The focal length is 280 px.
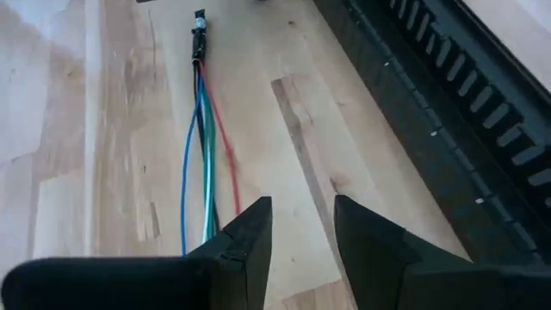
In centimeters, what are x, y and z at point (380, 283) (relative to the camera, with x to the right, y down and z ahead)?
(2.6, 3.2, 6.9)

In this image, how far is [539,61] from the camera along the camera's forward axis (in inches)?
8.20

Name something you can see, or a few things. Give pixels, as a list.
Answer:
- cables [204,155]

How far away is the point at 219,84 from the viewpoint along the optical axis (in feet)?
0.820

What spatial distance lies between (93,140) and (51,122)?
0.058m

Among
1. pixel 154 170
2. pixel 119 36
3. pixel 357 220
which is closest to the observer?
pixel 357 220

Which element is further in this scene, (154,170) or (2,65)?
(2,65)

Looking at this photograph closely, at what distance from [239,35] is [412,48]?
0.155 m

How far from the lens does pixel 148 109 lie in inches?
9.98

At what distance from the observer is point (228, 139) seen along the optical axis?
0.227 m

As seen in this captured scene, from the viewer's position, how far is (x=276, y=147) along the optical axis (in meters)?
0.217

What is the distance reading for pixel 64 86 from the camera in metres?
0.284

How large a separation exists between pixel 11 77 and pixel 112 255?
0.818 feet

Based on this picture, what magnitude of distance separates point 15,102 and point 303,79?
29.6 centimetres

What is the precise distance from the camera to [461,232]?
166 mm

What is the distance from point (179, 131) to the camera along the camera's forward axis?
0.782 feet

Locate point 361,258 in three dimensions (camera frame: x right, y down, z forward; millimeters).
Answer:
(24, 29, 80)

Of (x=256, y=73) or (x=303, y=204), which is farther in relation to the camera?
(x=256, y=73)
